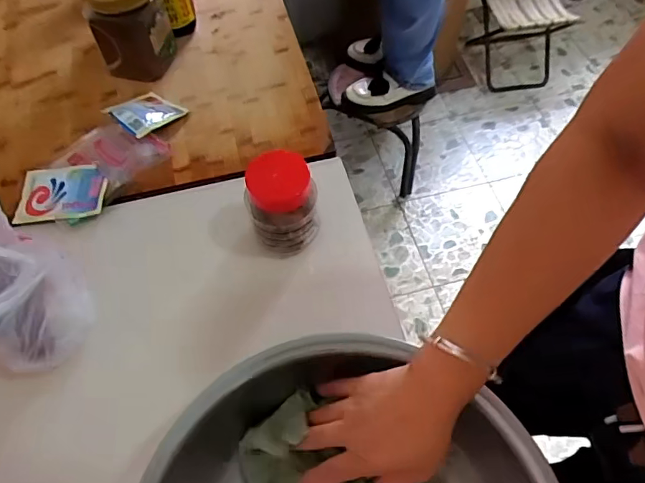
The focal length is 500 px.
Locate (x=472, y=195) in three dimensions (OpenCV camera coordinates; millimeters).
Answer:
(487, -148, 1614)

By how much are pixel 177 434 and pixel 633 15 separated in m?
2.434

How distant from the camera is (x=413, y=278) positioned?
1445mm

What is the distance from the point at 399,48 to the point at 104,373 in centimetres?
101.2

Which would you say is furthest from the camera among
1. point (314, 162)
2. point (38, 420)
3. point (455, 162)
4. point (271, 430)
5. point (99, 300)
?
point (455, 162)

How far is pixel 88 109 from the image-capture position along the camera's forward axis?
2.607ft

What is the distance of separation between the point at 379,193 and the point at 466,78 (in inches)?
24.21

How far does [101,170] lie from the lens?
68.1 cm

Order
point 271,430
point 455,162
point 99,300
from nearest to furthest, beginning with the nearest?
point 271,430, point 99,300, point 455,162

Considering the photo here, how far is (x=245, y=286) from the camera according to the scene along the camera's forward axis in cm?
60.4

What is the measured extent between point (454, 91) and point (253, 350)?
1.533 meters

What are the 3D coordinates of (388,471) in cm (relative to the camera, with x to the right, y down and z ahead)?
(5.0, 17.5, 37.9)

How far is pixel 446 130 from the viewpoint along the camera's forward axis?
1745 mm

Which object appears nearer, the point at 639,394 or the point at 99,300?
the point at 639,394

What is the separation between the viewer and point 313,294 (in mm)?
612

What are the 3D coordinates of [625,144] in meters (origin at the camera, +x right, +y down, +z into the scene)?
(0.174, -0.056, 0.286)

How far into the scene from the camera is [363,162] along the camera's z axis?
1689 mm

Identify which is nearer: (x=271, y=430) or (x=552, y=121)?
(x=271, y=430)

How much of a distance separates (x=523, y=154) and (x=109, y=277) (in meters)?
1.483

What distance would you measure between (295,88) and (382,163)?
940 millimetres

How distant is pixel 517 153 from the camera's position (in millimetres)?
1690

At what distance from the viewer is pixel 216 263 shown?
24.35 inches

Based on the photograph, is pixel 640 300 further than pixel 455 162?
No
